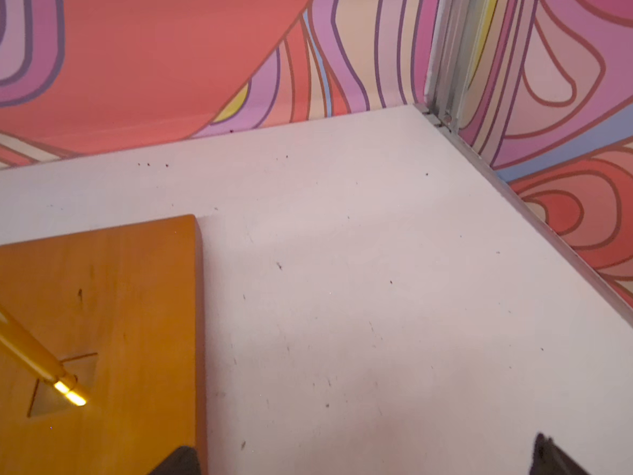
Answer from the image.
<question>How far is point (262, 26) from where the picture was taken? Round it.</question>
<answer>Approximately 37cm.</answer>
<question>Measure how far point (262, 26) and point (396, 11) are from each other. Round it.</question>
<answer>Estimated: 14cm.</answer>
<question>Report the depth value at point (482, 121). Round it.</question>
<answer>42cm from the camera.</answer>
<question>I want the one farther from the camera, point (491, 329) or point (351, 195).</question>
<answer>Point (351, 195) lies farther out.</answer>
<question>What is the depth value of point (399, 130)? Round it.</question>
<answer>Around 38cm.</answer>
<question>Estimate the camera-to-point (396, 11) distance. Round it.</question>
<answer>It's 39cm away.</answer>
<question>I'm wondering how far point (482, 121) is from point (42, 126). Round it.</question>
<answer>46cm</answer>
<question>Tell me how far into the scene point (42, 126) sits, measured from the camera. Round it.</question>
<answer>38cm, roughly.</answer>
